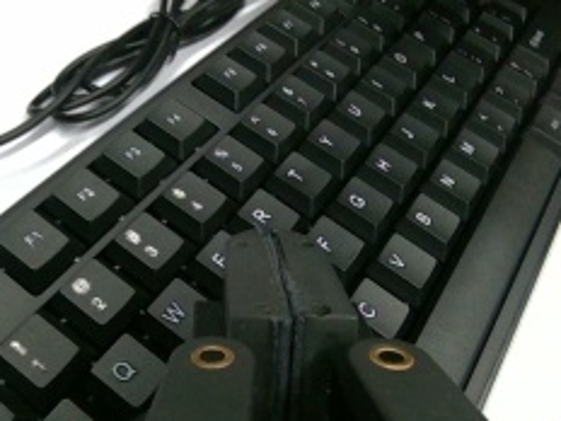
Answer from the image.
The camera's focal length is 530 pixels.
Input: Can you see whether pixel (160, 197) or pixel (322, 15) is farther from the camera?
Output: pixel (322, 15)
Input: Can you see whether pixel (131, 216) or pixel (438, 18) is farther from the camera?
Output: pixel (438, 18)
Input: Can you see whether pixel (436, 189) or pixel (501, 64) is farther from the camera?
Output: pixel (501, 64)
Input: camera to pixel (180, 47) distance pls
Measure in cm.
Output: 21.4
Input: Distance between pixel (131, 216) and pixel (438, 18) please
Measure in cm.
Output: 15.9
